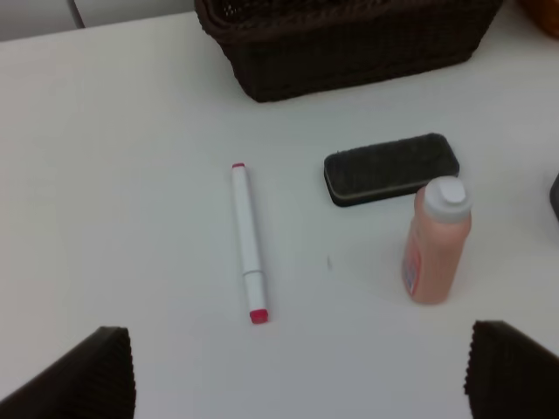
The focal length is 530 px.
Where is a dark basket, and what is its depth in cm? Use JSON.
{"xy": [290, 48], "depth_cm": 46.7}
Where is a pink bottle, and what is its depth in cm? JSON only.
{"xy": [441, 223], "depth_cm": 31.3}
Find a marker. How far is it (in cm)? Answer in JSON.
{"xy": [253, 275], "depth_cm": 39.4}
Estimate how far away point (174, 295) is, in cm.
40.6
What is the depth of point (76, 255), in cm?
43.4
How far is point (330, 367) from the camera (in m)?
0.365
